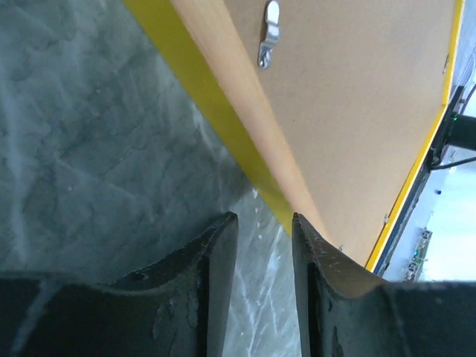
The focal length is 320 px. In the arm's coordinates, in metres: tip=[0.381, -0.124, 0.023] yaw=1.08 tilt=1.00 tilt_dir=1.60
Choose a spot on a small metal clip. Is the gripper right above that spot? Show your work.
Small metal clip: pixel (271, 16)
Going straight down, the gripper lands at: (241, 208)
Gap right in the picture ≈ 0.009 m
Gap up in the picture ≈ 0.083 m
Picture right, in the arm's axes = (cos(yaw), sin(yaw)) = (cos(1.08), sin(1.08)) = (0.471, 0.882)
Picture up, in the arm's axes = (-sin(yaw), cos(yaw)) = (-0.882, 0.471)
Move = gap right × picture right + gap up × picture up = 0.009 × (0.471, 0.882) + 0.083 × (-0.882, 0.471) = (-0.069, 0.047) m
New position = tip + move = (0.381, -0.124) + (-0.069, 0.047) = (0.312, -0.077) m
Length of the move = √((-0.069)² + 0.047²) = 0.083 m
Lined up (within 0.02 m)? 0.083 ≥ 0.02, so no
